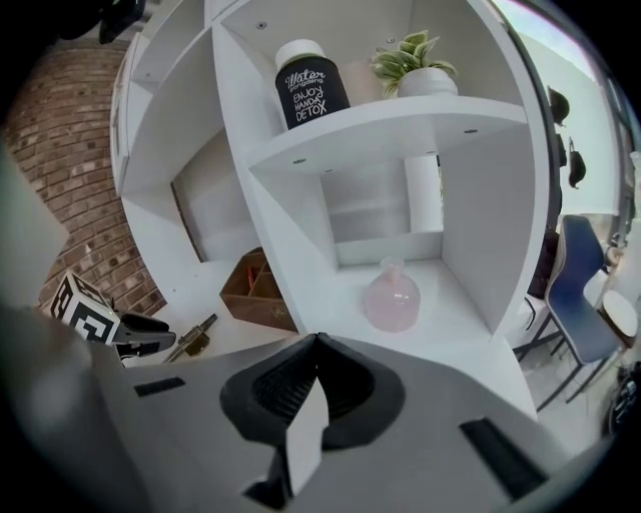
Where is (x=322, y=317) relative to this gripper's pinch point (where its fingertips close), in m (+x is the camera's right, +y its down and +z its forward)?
(0.010, 0.042, 0.130)

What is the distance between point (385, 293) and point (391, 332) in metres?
0.058

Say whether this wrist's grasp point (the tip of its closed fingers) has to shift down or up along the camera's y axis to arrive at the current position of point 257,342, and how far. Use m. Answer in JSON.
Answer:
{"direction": "down", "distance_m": 0.090}

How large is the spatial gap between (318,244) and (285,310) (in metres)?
0.122

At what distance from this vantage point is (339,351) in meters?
0.080

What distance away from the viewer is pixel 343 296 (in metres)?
0.279

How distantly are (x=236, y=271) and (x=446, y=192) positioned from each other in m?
0.469

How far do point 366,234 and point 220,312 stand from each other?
0.451 meters

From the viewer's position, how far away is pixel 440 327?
0.160 meters

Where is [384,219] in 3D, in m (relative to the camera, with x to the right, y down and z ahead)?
(0.178, -0.109, 0.396)

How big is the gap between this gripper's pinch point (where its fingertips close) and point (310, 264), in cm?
12.9

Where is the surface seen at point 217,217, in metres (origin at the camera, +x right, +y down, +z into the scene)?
(-0.449, -0.180, 0.578)

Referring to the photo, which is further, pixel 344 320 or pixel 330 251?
pixel 330 251

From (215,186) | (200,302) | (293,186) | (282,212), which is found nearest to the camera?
(282,212)

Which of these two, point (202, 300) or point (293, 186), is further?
point (202, 300)

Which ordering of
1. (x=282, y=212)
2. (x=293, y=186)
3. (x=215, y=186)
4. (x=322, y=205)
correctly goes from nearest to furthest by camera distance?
(x=282, y=212)
(x=293, y=186)
(x=322, y=205)
(x=215, y=186)

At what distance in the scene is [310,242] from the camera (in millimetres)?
234

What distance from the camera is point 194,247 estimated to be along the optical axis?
61.9 centimetres

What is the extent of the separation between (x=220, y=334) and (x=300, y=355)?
0.929ft

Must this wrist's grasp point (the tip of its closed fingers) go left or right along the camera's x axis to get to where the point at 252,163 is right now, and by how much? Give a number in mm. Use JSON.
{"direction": "left", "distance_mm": 53}

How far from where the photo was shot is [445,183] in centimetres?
22.2

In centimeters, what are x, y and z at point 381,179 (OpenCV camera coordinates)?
(15.8, -20.6, 35.2)

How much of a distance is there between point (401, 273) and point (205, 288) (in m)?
0.621

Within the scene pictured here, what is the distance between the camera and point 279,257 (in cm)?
16.2

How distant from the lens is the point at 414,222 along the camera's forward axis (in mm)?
365

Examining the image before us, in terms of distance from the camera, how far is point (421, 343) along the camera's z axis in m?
0.153
